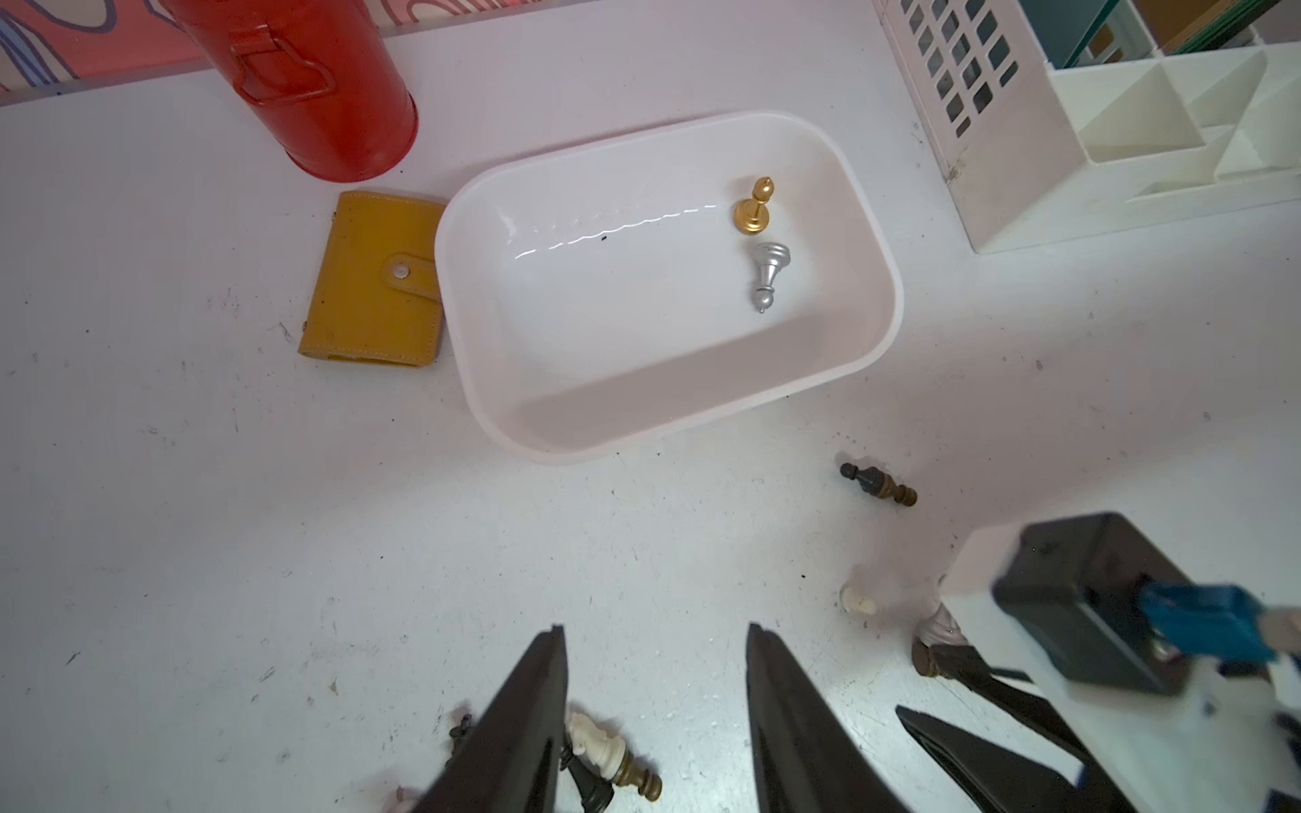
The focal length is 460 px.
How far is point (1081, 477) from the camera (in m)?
0.308
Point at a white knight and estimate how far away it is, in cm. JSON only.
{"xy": [599, 745], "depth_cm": 23.6}
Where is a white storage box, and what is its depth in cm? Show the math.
Position in the image: (872, 267)
Endpoints: (451, 339), (872, 216)
Apparent size = √((872 - 451)² + (339 - 216)²) = 439 px
True size ≈ 25.1 cm
Depth = focal length · true size / apparent size = 460 · 25.1 / 439 = 26.3 cm
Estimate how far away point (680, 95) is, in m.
0.360
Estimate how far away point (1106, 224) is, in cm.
34.0
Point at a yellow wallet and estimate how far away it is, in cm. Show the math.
Position in the image: (374, 282)
Endpoints: (367, 362), (390, 195)
Apparent size = √((390 - 367)² + (362 - 195)²) = 169 px
True size ≈ 10.7 cm
Depth = focal length · true size / apparent size = 460 · 10.7 / 169 = 29.1 cm
